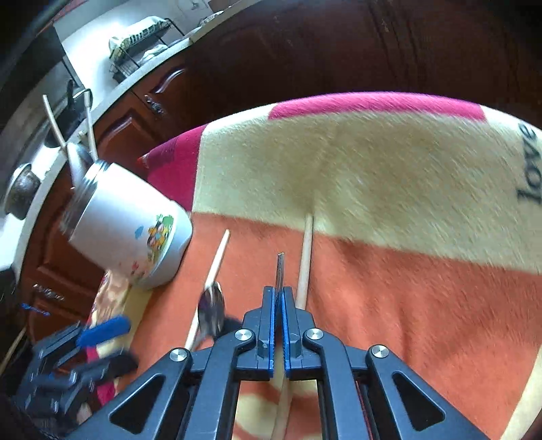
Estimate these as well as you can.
- Next, the distance between the spot at (163,150) and the fork @ (279,271). Don't use digits.
- two hundred seventy-three millimetres
- Please tell me the depth of the fork @ (279,271) as seen from the camera. Don't use digits.
- one hundred thirty-four millimetres
- Compute the depth of the spot at (329,344) in camera coordinates. Don't use digits.
- seventy-three millimetres
- Please give distance of the spot at (283,71) from the spot at (195,247). Don't use digits.
- eight hundred forty-eight millimetres
- Depth of the spot at (283,71) from the viewer? Don't use digits.
- six hundred fifty-five millimetres
- In this picture, how far from the camera is the spot at (174,297)? Don't use digits.
- one hundred eighty millimetres
- Looking at this photo, what's the depth of the spot at (149,290)? Don't use digits.
- two hundred five millimetres
